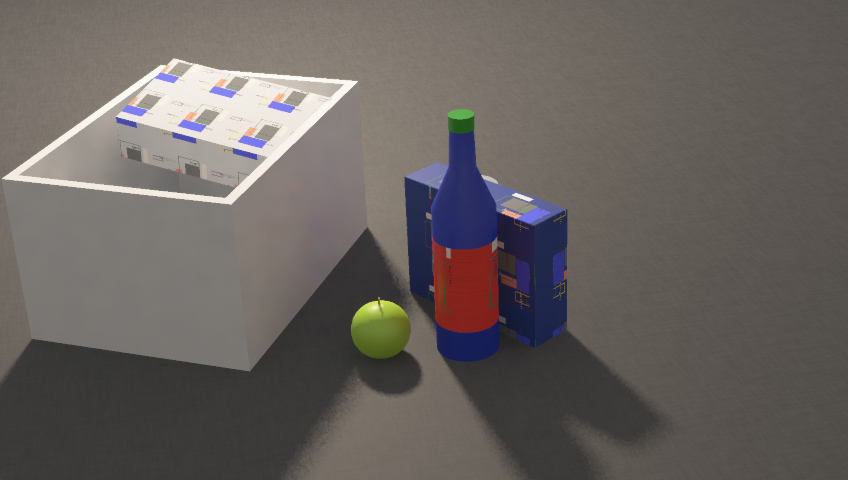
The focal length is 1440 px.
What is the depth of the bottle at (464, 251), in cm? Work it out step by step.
True size ≈ 30.7 cm
Edges: (461, 109), (467, 361)
Size in the image = √((467 - 461)² + (361 - 109)²) = 252 px
Distance from the camera = focal length · true size / size in the image = 1440 · 30.7 / 252 = 175.4 cm
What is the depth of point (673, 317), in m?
1.785
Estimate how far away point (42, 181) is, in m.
1.692
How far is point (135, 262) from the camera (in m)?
1.695
